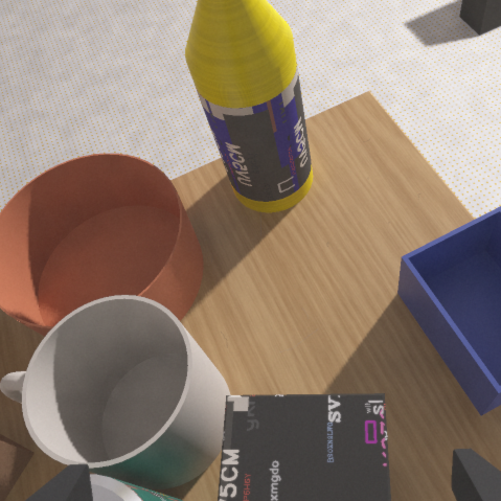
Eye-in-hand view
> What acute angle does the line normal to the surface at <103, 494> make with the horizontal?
89 degrees
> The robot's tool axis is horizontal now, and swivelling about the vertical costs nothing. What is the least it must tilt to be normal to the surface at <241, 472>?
90 degrees
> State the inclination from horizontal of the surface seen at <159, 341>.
90 degrees
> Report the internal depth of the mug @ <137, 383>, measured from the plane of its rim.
8.8 cm
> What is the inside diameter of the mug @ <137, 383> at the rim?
8.2 cm
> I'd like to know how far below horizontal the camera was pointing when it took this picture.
58 degrees
